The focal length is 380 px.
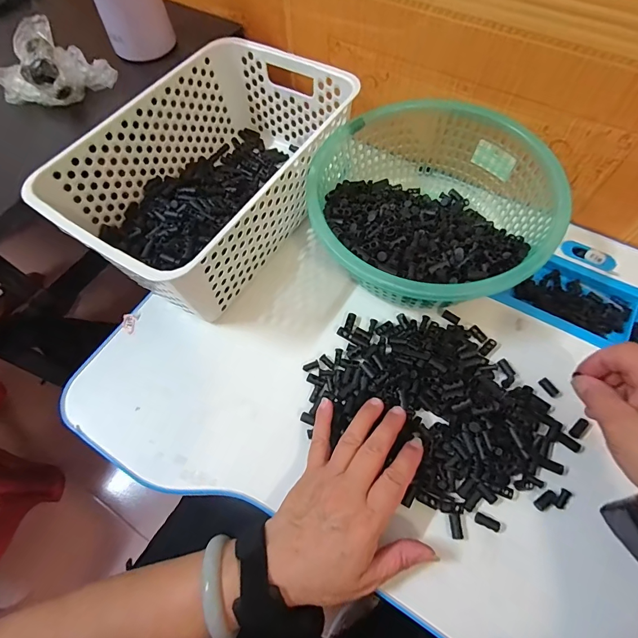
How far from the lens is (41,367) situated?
595 millimetres

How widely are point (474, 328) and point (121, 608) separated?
37.8 centimetres

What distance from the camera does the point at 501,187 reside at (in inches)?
16.85

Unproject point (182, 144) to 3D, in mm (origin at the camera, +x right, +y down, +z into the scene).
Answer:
(-171, -219, 478)

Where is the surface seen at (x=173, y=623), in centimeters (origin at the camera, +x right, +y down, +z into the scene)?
(-10.6, 22.1, 27.7)

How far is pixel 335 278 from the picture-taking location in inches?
16.85

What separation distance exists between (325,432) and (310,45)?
44.9 cm

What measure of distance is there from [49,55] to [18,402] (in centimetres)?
98.2

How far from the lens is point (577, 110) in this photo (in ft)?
1.20

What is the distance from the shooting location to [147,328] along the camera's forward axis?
40.6 centimetres

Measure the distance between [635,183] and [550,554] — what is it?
0.36 metres

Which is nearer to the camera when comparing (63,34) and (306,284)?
(306,284)

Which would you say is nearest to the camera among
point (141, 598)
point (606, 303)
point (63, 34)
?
point (141, 598)

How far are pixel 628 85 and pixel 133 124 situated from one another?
47.8 cm

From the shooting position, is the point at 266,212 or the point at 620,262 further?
the point at 620,262

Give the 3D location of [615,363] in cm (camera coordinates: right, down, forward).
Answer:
(22.2, 3.4, 28.6)

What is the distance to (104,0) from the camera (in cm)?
41.0

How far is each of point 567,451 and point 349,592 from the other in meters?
0.22

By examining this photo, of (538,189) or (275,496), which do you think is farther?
(538,189)

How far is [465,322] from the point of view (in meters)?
0.39

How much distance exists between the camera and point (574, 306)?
40.6 cm

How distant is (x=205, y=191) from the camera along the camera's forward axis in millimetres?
444

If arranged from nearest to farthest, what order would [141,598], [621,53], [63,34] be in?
[141,598], [621,53], [63,34]
